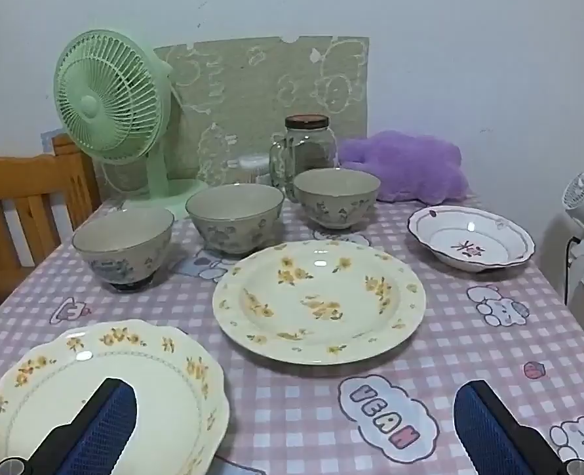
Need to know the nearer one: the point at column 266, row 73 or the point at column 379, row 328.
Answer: the point at column 379, row 328
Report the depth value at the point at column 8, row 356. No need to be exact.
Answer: 14 inches
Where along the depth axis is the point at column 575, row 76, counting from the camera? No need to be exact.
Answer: 25 inches
